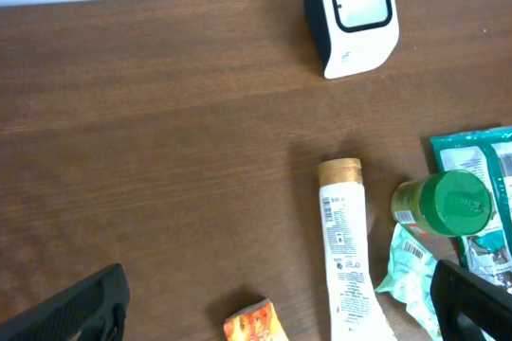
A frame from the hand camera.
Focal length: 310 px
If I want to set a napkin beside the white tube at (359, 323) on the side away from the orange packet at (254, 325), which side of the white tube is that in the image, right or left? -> right
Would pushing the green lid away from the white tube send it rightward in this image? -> yes
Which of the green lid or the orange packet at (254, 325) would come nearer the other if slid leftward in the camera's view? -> the green lid
